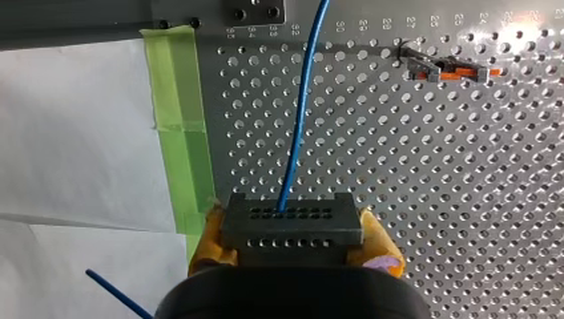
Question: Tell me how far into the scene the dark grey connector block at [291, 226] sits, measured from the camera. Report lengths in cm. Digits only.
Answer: 11.9

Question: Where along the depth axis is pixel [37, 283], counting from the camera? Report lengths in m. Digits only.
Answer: 0.513

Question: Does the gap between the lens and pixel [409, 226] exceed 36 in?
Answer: No

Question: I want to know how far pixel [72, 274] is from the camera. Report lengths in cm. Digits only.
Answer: 49.7

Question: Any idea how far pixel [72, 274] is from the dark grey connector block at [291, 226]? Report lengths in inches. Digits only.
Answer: 18.7

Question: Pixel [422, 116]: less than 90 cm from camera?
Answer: Yes

